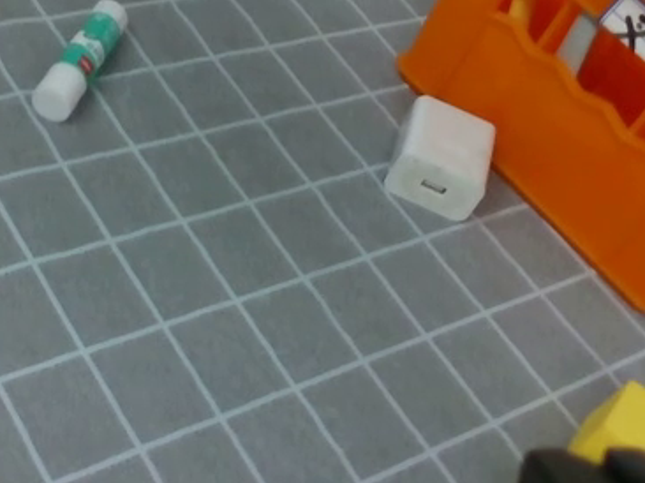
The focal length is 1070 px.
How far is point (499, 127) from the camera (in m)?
0.578
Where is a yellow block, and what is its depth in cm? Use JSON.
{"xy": [633, 420], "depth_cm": 46.4}
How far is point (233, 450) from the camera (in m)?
0.435
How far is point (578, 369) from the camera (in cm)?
51.1
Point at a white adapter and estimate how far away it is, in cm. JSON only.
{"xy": [444, 148], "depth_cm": 54.6}
